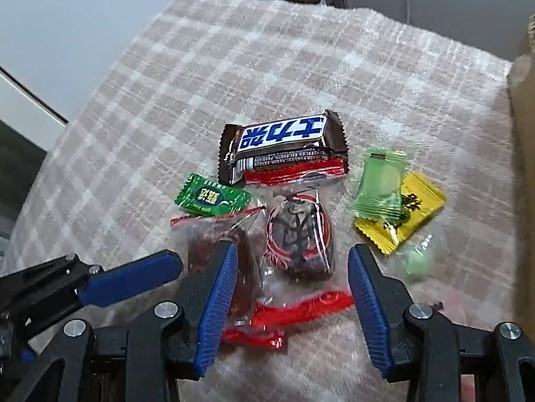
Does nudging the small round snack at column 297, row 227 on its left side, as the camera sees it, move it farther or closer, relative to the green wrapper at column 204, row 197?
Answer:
farther
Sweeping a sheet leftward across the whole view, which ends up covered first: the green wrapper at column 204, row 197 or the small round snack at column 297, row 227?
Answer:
the small round snack
